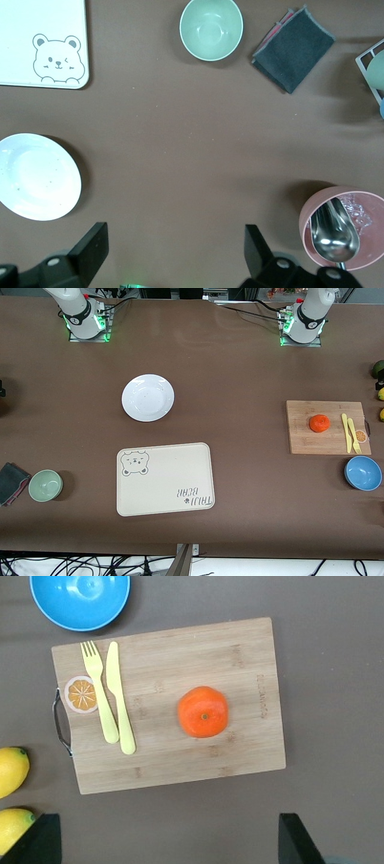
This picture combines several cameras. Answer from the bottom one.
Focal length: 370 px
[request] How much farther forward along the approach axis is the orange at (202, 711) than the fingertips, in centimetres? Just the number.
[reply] 34
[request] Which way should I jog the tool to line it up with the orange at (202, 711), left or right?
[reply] right
